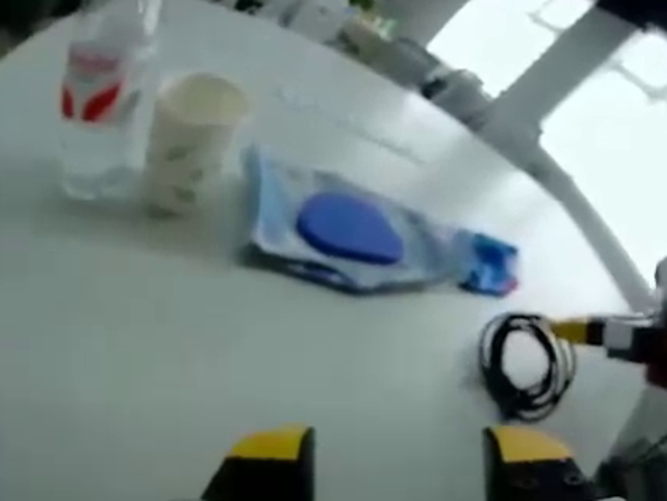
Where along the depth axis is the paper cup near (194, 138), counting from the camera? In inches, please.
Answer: 6.7 inches
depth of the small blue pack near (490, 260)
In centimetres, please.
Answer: 39.3 centimetres
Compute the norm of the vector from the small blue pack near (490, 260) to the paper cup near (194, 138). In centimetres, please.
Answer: 36.5 centimetres
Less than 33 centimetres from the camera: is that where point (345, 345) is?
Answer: yep
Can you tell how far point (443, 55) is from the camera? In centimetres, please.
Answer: 351.6 centimetres
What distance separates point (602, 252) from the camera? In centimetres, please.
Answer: 182.2 centimetres
